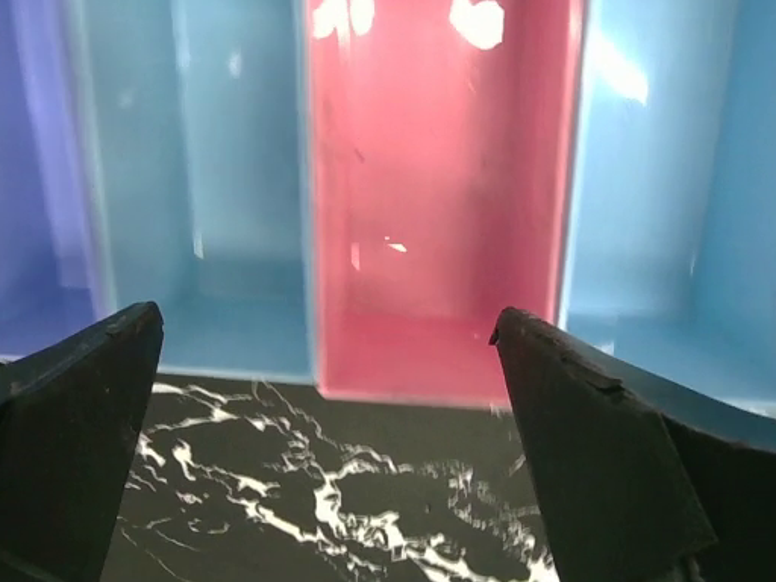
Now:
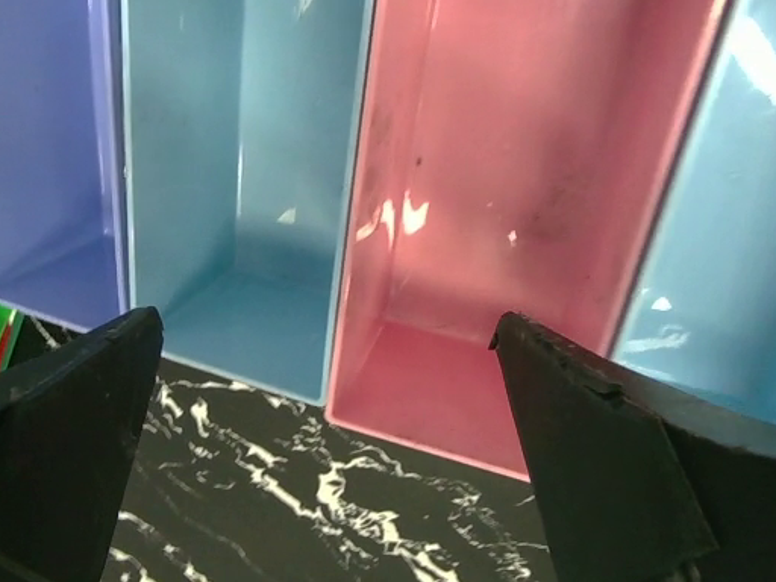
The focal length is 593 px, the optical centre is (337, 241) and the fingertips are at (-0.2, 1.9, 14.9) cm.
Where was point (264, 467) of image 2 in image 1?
[257, 498]
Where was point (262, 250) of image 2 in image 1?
[226, 273]
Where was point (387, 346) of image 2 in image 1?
[362, 328]
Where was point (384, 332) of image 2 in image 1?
[357, 316]
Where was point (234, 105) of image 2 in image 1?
[183, 160]
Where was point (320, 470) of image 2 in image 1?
[315, 486]
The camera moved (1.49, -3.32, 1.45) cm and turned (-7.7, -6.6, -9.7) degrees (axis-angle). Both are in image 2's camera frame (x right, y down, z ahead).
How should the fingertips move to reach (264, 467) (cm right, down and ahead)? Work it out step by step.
In image 1: (257, 498)
Lens distortion: small
With the camera's turn undone = (257, 498) rotated by (7.7, 6.6, 9.7) degrees = (294, 396)
Shift in y = 396 − 467 = -71 px
Pixels from centre = 396 − 241 = 155 px
Depth = (focal length × move down − pixels from centre × move ahead) ÷ shift = (593 × (-3.32) − 155 × 1.45) ÷ (-71) = (-1968.76 − 224.75) ÷ (-71) = -2193.51 ÷ (-71) = 30.9 cm
Right of the camera = (x − centre x) × depth ÷ focal length = (264 − 337) × 30.9 ÷ 593 = -3.8 cm
Down from the camera = (y − centre y) × depth ÷ focal length = (467 − 241) × 30.9 ÷ 593 = 11.8 cm
Offset = (right, down, depth) − fingertips = (-3.8, 11.8, 30.9) − (-0.2, 1.9, 14.9) = (-3.6, 9.9, 16.0) cm
Between the fingers? no
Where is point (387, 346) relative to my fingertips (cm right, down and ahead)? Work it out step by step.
In image 1: (362, 328)
Lens distortion: small
With the camera's turn undone = (362, 328) rotated by (7.7, 6.6, 9.7) degrees = (422, 257)
Shift in y = 257 − 346 = -89 px
Pixels from centre = 257 − 241 = 16 px
Depth = (focal length × move down − pixels from centre × move ahead) ÷ shift = (593 × (-3.32) − 16 × 1.45) ÷ (-89) = (-1968.76 − 23.2) ÷ (-89) = -1991.96 ÷ (-89) = 22.4 cm
Right of the camera = (x − centre x) × depth ÷ focal length = (387 − 337) × 22.4 ÷ 593 = 1.9 cm
Down from the camera = (y − centre y) × depth ÷ focal length = (346 − 241) × 22.4 ÷ 593 = 4.0 cm
Offset = (right, down, depth) − fingertips = (1.9, 4.0, 22.4) − (-0.2, 1.9, 14.9) = (2.1, 2.1, 7.5) cm
Between the fingers? no
